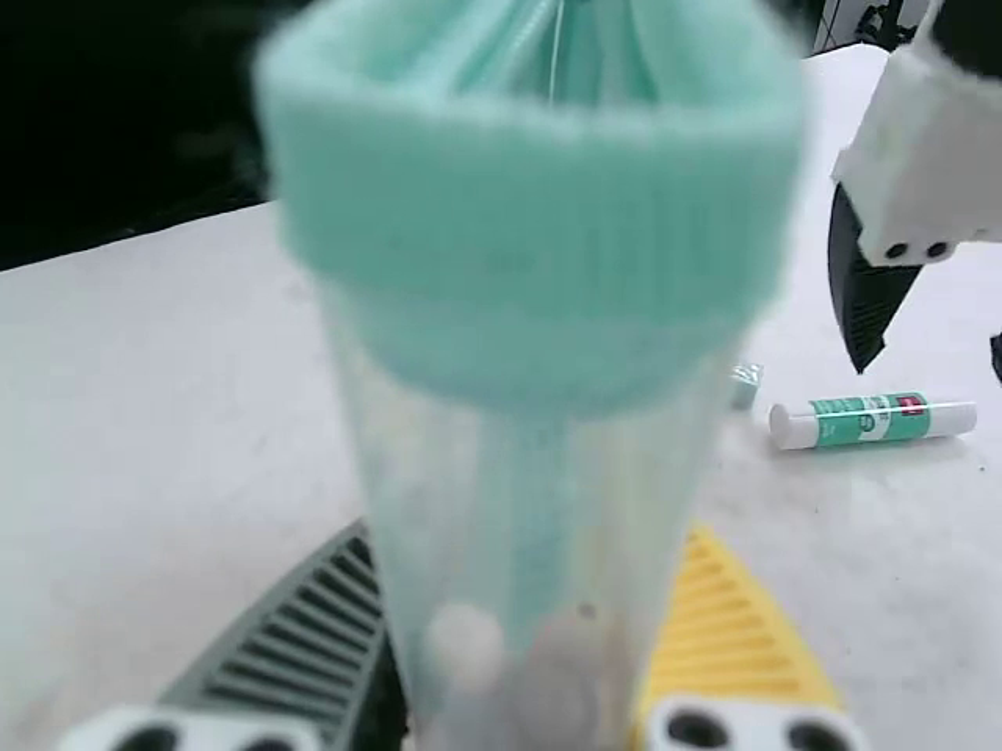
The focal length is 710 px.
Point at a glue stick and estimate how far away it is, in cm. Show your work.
Pixel: (869, 420)
Opposite edges: (871, 396), (875, 441)
Size in the image = √((875 - 871)² + (441 - 396)²) = 45 px
True size ≈ 1.8 cm
Depth = focal length · true size / size in the image = 710 · 1.8 / 45 = 28.4 cm
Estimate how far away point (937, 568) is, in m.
0.244
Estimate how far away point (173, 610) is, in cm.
25.8
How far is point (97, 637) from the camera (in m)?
0.253
